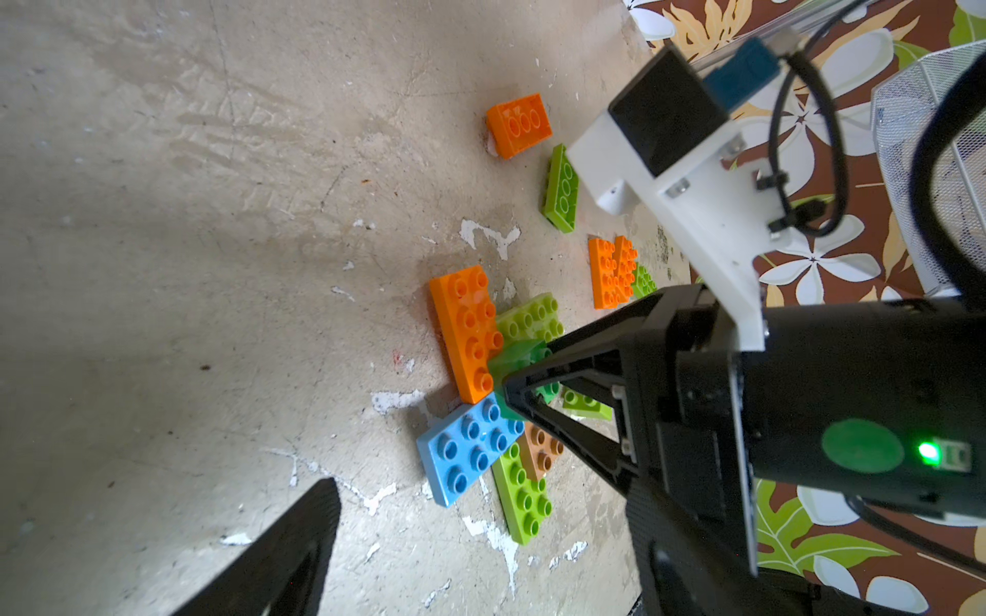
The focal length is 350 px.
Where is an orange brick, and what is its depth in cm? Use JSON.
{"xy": [463, 306], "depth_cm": 18.5}
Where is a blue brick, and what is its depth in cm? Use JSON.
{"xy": [474, 435], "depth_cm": 17.8}
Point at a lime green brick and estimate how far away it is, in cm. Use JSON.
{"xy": [525, 501], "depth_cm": 21.4}
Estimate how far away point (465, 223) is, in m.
0.213
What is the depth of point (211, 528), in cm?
11.2
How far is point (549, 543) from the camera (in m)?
0.246
